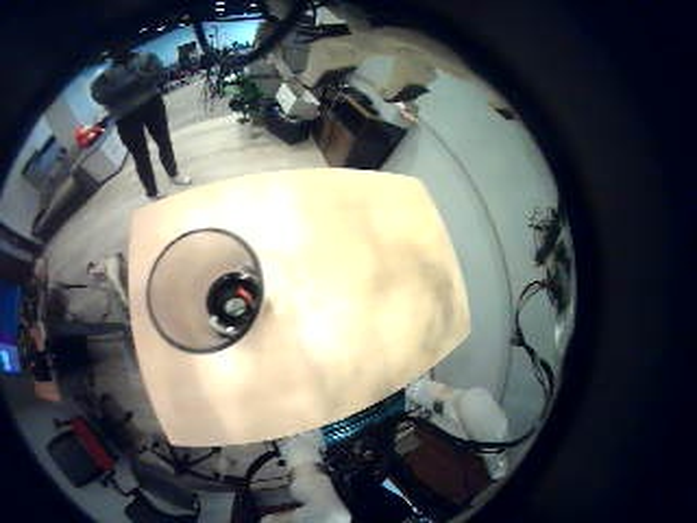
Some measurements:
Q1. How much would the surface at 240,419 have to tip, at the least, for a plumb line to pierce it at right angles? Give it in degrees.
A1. Around 0 degrees

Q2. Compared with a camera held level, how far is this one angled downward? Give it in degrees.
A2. Around 56 degrees

